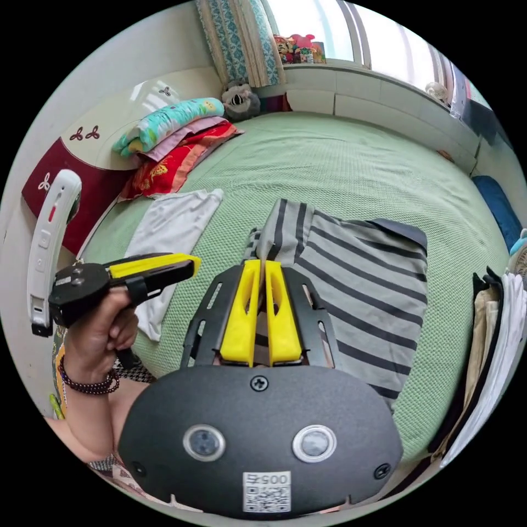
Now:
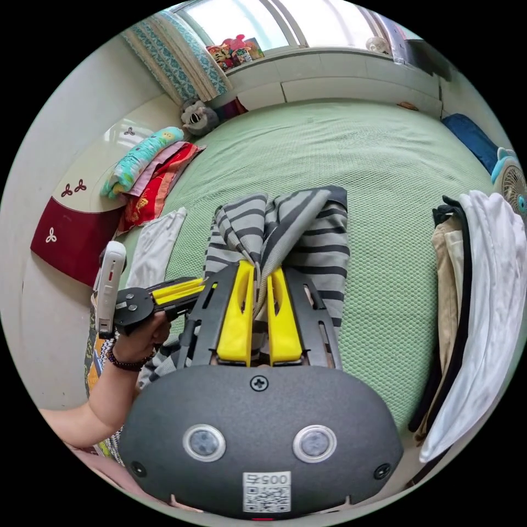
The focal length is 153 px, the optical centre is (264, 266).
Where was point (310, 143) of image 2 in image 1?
[375, 167]
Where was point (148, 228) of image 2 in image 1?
[162, 202]
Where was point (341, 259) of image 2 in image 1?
[421, 310]
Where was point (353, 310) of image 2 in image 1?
[420, 360]
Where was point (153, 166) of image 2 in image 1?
[184, 133]
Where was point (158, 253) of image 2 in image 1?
[176, 241]
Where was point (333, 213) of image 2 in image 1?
[419, 259]
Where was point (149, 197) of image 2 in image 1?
[170, 166]
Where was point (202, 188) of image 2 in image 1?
[245, 173]
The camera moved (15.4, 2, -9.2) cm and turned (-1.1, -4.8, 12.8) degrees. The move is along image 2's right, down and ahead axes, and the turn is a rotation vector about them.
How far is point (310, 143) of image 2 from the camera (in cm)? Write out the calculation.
In image 1: (375, 167)
Lens distortion: too large to triangulate
Depth ≈ 43.1 cm
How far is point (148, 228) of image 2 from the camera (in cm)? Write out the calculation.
In image 1: (162, 202)
Lens distortion: too large to triangulate
Depth ≈ 51.9 cm
